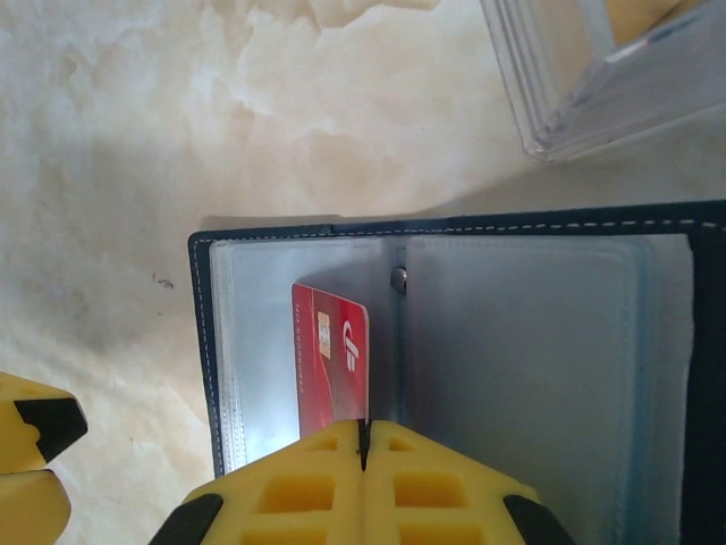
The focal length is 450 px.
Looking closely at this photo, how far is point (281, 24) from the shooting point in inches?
5.32

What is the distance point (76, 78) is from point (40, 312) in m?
0.122

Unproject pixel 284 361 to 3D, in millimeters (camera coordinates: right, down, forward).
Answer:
(-25, 26, 139)

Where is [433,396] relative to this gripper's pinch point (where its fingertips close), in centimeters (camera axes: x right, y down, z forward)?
(1.8, -0.4, 2.4)

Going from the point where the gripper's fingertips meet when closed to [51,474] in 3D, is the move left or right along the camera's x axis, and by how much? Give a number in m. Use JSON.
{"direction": "left", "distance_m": 0.079}

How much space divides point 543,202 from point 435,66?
44 millimetres

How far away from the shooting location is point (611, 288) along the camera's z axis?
87mm

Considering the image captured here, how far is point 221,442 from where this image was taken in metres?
0.160

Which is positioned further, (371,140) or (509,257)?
(371,140)

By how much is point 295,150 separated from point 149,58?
0.262 ft

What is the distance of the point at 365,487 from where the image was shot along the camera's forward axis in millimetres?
66

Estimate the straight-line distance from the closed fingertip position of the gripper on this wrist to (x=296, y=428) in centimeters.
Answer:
5.2

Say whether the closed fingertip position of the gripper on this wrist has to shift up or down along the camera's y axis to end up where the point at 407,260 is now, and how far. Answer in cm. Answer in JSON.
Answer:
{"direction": "up", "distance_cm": 4.0}

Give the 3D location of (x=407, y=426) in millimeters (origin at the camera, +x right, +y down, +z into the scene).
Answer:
(12, 42, 125)

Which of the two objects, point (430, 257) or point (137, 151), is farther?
point (137, 151)

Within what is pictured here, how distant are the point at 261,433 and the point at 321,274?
0.193 feet

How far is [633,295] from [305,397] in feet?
0.283

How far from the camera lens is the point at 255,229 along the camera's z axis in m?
0.145

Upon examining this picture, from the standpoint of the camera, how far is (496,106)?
107 millimetres

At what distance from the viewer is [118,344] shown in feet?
0.655

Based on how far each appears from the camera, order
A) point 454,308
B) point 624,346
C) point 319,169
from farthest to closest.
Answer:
point 319,169 → point 454,308 → point 624,346

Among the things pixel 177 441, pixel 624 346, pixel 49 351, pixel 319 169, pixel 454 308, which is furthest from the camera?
pixel 49 351

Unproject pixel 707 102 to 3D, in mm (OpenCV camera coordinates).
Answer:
(68, -34, 87)

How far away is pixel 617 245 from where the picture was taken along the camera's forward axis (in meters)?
0.086

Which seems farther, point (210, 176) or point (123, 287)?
point (123, 287)

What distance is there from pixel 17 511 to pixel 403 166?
124mm

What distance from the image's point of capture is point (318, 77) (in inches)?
5.15
